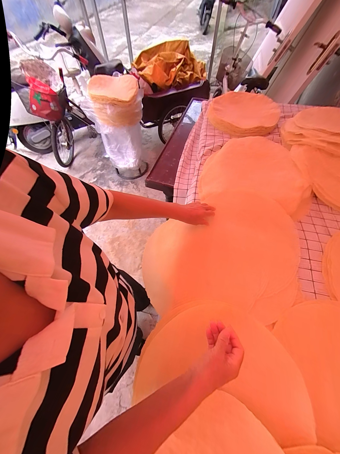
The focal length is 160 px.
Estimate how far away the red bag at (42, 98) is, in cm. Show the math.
Endpoints: (27, 75), (60, 119)
Real size ≈ 44.6 cm
Size in the image = √((60 - 27)² + (119 - 75)²) = 55 px
Distance from the camera = focal length × real size / size in the image = 160 × 44.6 / 55 = 129.7 cm
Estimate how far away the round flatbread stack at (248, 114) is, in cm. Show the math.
Endpoints: (206, 113), (280, 113)
Real size ≈ 40.4 cm
Size in the image = 280 - 206 = 74 px
Distance from the camera = focal length × real size / size in the image = 160 × 40.4 / 74 = 87.4 cm
